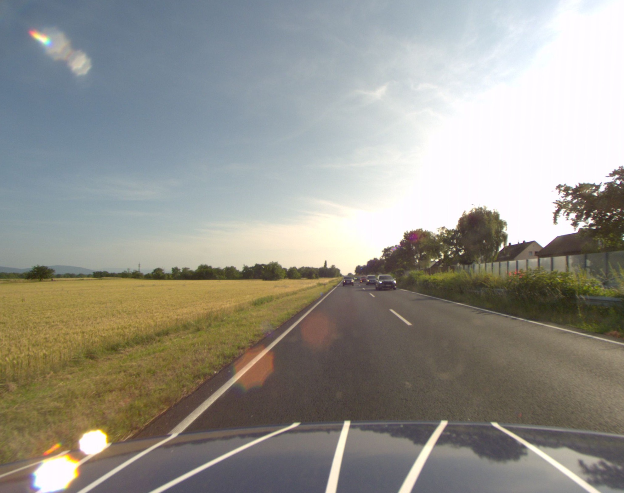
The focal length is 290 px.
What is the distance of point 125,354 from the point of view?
357 inches

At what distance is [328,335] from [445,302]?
10.2m

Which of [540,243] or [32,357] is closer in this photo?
[32,357]

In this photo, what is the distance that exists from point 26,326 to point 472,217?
5407cm

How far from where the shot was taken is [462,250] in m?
59.7

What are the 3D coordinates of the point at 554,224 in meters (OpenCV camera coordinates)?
(24.86, -2.29, 26.60)

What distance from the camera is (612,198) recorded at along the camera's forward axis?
889 inches

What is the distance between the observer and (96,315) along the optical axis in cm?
1532

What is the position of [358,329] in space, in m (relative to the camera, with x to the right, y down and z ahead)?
(1.52, 2.61, 8.65)

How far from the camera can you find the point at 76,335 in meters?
9.97

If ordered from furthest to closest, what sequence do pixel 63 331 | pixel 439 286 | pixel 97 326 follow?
pixel 439 286 > pixel 97 326 > pixel 63 331

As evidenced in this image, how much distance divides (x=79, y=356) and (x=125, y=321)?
598cm

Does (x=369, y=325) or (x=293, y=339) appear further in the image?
(x=369, y=325)

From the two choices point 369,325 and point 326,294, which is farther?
point 326,294

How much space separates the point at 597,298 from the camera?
7.61 m

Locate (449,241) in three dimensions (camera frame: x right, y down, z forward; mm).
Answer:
(28194, -1001, 55353)

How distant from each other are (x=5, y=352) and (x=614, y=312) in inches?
647

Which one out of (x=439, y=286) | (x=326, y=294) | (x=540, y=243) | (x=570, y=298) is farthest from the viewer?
(x=540, y=243)

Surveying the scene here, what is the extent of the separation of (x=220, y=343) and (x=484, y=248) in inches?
2138

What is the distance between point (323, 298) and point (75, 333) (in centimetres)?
1326

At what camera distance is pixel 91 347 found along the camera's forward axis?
31.0 feet

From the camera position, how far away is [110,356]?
8.82m

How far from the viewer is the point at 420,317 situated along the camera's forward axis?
1023 cm
